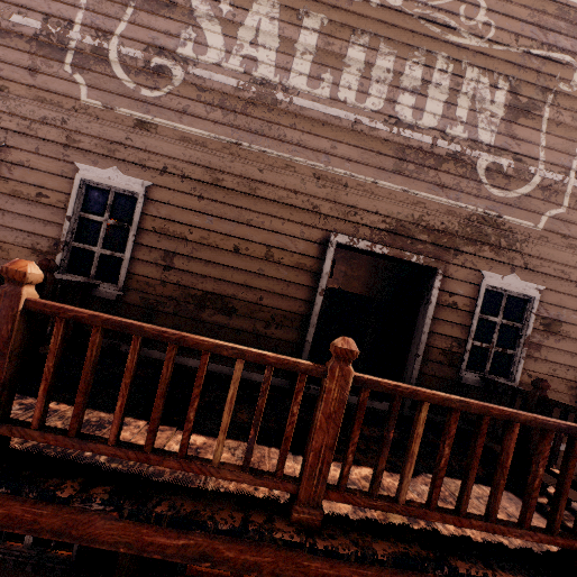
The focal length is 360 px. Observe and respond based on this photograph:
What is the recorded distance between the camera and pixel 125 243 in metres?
15.4

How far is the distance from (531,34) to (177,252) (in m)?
6.20

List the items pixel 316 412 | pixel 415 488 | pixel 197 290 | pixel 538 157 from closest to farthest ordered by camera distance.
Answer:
1. pixel 316 412
2. pixel 415 488
3. pixel 197 290
4. pixel 538 157

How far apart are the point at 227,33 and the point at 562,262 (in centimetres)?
600

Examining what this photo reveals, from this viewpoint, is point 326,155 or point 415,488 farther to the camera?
point 326,155

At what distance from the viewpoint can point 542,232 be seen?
550 centimetres

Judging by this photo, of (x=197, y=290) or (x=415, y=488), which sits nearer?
(x=415, y=488)

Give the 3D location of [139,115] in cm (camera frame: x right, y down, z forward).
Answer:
(-206, -239, 523)

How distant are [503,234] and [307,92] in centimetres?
359

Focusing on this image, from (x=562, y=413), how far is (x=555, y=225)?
313 centimetres

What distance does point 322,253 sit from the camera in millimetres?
5288

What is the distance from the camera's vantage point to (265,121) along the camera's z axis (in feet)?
17.5

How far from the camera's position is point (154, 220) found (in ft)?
17.0

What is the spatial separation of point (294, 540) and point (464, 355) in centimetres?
433

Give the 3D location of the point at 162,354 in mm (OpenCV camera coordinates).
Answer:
(-1790, 949, 5086)

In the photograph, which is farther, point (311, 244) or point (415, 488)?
point (311, 244)

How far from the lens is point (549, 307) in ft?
17.9

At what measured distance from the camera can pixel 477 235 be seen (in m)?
5.42

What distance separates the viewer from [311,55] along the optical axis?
213 inches

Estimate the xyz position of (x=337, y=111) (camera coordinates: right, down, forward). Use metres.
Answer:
(0.71, -2.53, 5.39)

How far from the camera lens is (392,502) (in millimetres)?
2089

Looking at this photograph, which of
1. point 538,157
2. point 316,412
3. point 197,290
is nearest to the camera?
point 316,412

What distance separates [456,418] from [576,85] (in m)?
6.22
